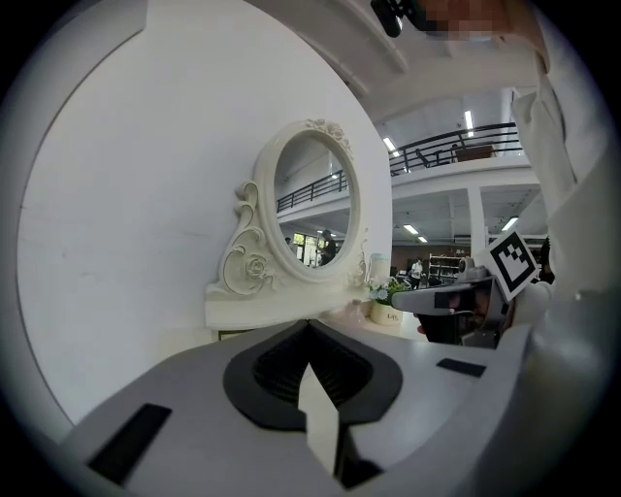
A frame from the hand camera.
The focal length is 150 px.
Order pixel [402, 137] and pixel [197, 187] by distance to the camera: which is closest? Format: JSON
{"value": "pixel [197, 187]"}
Pixel [310, 228] — depth (cm)? Format: JSON
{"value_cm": 53.9}
Tell me the distance from the viewpoint to pixel [311, 160]. [cm] Format: JSON
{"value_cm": 54.0}
Depth of pixel [325, 125] from the viewer (cm)? Format: JSON
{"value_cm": 51.1}
Depth to pixel [248, 296], please. [cm] Format: JSON
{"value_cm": 36.2}
Check whether the distance from the camera to pixel [273, 221] is below 94 cm. Format: JSON
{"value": true}
